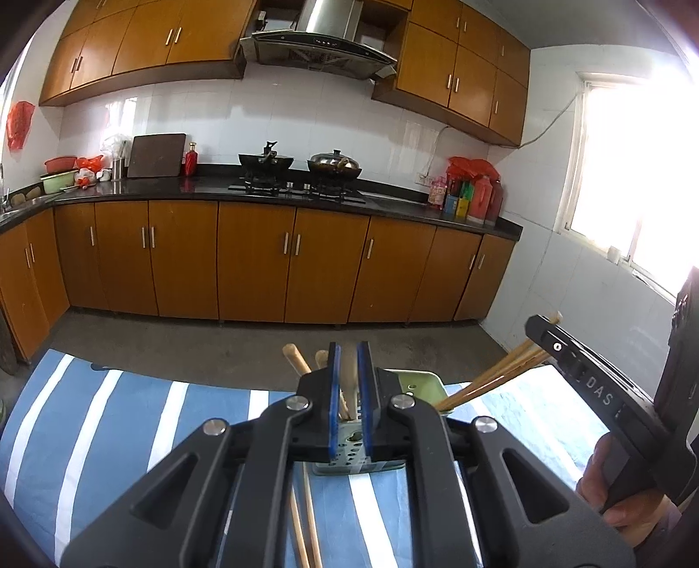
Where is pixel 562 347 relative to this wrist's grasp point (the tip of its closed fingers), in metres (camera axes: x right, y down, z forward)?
(0.143, 0.007, 0.003)

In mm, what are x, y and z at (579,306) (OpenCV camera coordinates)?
(1398, 129, 1177)

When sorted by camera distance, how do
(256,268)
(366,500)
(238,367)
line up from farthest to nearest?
(256,268) > (238,367) > (366,500)

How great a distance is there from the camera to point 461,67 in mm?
1190

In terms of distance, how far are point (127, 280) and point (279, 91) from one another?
1460 mm

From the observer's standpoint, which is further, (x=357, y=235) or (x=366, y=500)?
(x=357, y=235)

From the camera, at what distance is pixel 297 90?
1381mm

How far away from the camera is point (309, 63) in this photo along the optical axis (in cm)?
120.5

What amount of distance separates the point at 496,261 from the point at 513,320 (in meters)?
0.45

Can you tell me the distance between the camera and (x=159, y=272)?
1147mm

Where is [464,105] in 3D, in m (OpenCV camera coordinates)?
(0.743, -1.157, 1.331)

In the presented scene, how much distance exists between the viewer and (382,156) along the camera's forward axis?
5.683ft

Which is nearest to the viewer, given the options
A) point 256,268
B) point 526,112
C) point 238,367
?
point 238,367

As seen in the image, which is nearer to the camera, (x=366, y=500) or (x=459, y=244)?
(x=366, y=500)

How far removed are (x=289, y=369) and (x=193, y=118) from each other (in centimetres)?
166.0

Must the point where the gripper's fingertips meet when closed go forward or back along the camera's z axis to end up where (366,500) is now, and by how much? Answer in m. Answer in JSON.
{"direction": "forward", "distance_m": 0.120}

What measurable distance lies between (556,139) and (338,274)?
1784 mm

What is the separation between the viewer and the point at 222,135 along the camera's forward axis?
1.39 m

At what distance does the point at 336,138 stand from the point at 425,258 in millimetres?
985

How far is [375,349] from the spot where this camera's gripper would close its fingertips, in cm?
144.8

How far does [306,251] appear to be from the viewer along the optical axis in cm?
132.7

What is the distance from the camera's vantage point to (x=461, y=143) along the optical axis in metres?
1.81

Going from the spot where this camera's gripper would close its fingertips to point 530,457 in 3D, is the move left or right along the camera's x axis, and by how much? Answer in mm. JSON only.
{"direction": "right", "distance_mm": 45}

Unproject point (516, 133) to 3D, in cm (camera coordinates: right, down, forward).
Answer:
(126.5, -114.2, 149.3)

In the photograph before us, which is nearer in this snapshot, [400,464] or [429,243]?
[400,464]

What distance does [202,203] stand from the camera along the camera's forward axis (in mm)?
1072

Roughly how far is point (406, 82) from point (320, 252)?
44.10 inches
